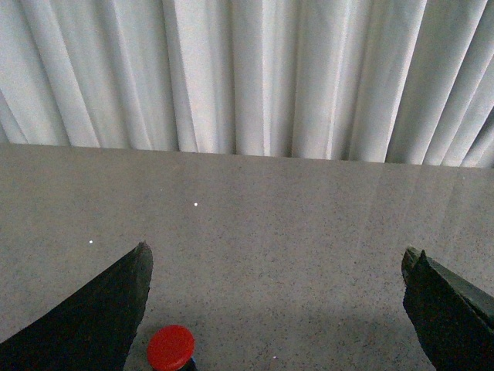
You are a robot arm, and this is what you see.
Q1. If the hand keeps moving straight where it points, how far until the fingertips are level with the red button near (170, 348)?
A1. 2.7 inches

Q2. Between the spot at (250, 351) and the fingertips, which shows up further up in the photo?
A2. the fingertips

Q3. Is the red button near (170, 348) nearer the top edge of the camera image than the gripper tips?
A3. no

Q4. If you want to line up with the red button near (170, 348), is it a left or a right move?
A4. left

